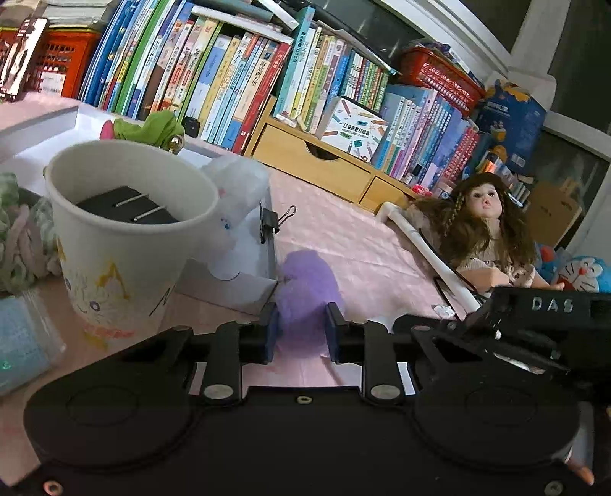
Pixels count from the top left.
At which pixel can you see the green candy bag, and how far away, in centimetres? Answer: Green candy bag not visible
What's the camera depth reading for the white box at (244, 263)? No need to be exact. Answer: 22 centimetres
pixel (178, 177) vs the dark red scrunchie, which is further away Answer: Can't see any dark red scrunchie
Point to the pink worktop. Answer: (356, 244)
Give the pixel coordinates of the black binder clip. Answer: (273, 224)
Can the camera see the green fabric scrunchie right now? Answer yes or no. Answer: Yes
